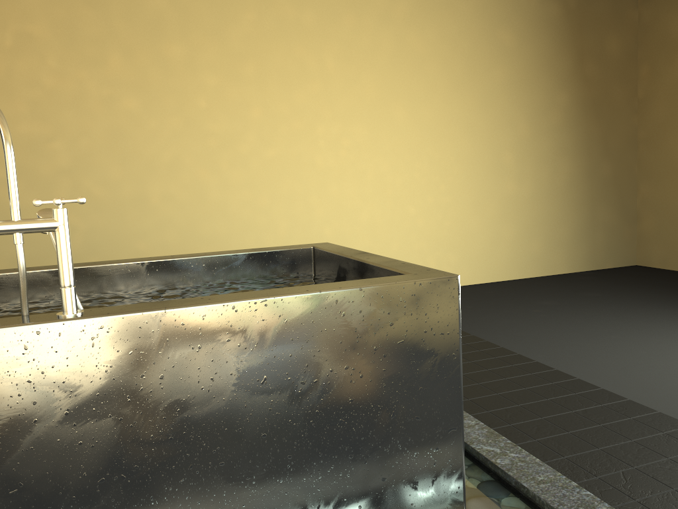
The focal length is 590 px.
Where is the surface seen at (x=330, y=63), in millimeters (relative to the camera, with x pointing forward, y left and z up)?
(4822, 68, 1490)

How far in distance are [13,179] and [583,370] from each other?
2.72m

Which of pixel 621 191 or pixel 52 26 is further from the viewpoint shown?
pixel 621 191

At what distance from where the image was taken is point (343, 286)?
142 centimetres

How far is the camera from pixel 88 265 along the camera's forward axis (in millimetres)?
2112

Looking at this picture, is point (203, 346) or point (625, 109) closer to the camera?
point (203, 346)

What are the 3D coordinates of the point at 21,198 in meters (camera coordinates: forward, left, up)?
(4.14, 2.24, 0.33)

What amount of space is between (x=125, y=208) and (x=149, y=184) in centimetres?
25

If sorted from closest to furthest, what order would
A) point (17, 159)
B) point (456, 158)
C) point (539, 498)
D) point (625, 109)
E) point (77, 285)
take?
point (539, 498) → point (77, 285) → point (17, 159) → point (456, 158) → point (625, 109)

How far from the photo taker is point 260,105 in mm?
4656

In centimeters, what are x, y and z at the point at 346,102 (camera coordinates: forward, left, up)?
(490, -6, 119)

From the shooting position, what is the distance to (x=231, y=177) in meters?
4.63

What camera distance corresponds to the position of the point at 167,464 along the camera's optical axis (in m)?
1.30

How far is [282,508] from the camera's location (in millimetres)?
1398

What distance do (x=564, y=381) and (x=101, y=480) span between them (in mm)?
2243

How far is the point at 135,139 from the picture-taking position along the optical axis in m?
4.36

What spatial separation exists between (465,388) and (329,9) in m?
3.34

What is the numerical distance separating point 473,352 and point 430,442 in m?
1.92

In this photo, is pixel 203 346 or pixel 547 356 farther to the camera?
pixel 547 356

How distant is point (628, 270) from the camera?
5813 mm

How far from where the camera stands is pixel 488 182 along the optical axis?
214 inches

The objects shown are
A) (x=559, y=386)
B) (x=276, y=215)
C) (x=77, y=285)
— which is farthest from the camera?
(x=276, y=215)

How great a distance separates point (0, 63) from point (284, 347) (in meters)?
3.76
